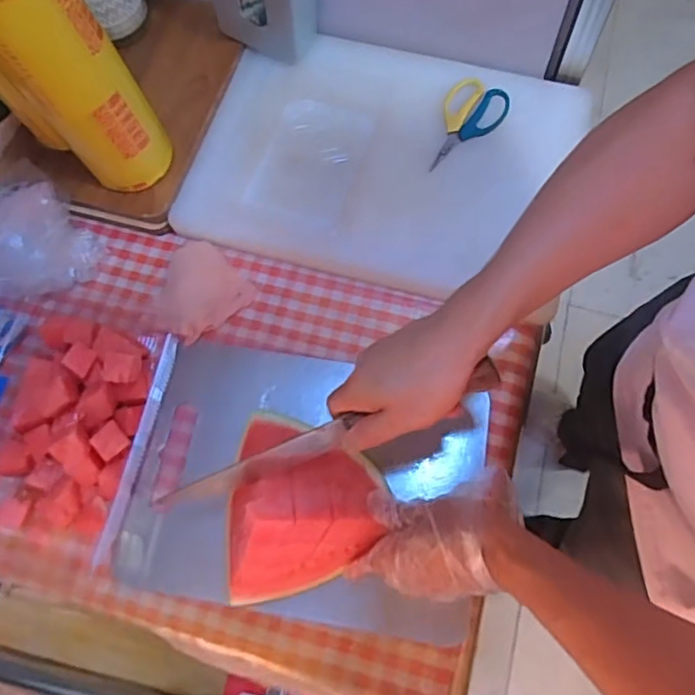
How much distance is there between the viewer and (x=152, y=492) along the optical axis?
0.633 meters

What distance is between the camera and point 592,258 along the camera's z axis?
0.408 m

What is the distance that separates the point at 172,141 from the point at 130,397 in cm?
29.3

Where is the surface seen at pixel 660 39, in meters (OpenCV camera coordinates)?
(1.080, -1.066, 1.898)

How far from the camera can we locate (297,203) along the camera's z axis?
0.670m

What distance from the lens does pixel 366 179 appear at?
680mm

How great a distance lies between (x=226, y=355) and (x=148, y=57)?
39.8 cm

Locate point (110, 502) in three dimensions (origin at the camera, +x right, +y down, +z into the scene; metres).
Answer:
(-0.226, 0.141, 0.629)

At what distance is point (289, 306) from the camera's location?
0.678 meters

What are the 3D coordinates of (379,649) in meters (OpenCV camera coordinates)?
(0.031, 0.262, 0.592)

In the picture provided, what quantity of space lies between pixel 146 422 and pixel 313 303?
0.672 ft

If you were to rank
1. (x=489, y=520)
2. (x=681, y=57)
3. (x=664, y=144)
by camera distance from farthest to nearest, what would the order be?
1. (x=681, y=57)
2. (x=489, y=520)
3. (x=664, y=144)

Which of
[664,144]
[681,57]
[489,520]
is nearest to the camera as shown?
[664,144]

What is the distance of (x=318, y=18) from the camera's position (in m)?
0.730

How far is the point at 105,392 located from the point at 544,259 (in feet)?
1.473

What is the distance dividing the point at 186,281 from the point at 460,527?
390 millimetres

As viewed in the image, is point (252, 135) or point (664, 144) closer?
point (664, 144)

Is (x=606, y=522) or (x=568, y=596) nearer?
(x=568, y=596)

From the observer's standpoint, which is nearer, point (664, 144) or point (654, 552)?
point (664, 144)

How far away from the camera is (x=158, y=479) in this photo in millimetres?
639

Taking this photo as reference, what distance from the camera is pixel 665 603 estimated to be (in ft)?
1.749

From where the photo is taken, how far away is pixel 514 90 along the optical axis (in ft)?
2.275
